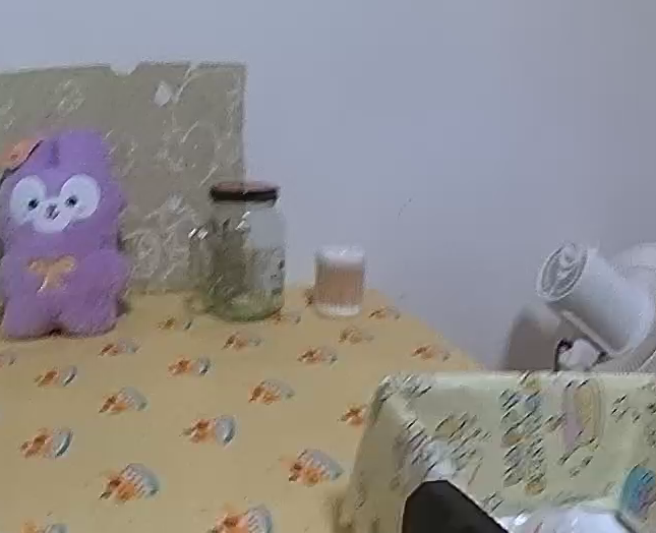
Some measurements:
Is the purple plush at (59, 235) located more distant from the camera compared to the small cup at (340, 279)? Reply YES or NO.
NO.
closest to cam between the spot at pixel (227, 371) and the spot at pixel (602, 379)?
The spot at pixel (602, 379).
Compute the depth of the spot at pixel (102, 470) in camera coordinates. Answer in m.
About 0.37 metres.
